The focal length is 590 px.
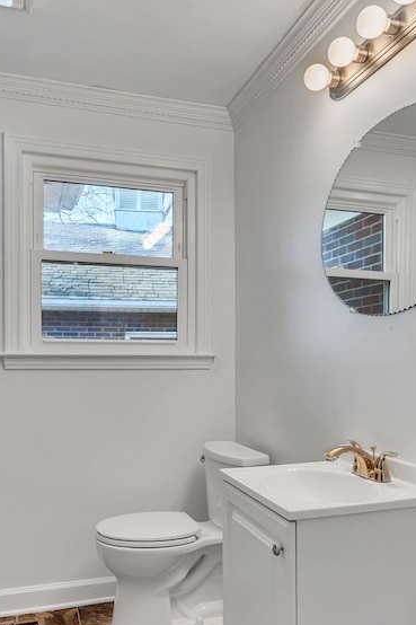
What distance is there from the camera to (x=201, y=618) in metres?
2.39

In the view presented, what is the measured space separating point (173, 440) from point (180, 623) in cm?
85

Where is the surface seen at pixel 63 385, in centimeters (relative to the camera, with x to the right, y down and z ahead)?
(-68, 35, 276)

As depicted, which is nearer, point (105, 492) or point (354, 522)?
point (354, 522)

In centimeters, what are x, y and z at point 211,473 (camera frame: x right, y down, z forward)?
(2, 75, 269)

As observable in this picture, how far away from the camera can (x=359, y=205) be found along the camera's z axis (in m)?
1.92

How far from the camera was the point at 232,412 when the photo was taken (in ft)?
9.88

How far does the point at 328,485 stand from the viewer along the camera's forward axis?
174cm

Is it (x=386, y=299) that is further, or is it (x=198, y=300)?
(x=198, y=300)

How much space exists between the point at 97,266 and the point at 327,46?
1.41 metres

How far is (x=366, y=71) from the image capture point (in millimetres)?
1881

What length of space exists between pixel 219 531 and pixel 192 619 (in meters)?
0.38

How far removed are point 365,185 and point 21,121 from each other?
5.53 ft

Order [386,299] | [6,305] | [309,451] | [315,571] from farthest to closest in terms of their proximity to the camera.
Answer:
[6,305] → [309,451] → [386,299] → [315,571]

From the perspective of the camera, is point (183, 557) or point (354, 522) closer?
point (354, 522)

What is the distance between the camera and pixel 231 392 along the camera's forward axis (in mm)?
3019

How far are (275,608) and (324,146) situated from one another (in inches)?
61.2

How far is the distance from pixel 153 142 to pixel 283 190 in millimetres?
833

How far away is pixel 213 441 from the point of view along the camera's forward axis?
116 inches

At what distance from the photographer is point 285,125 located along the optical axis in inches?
98.3

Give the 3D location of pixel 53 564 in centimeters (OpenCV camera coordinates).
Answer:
(-72, 118, 267)

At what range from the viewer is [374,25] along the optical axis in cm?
171

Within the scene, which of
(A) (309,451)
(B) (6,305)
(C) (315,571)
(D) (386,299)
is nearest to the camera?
(C) (315,571)
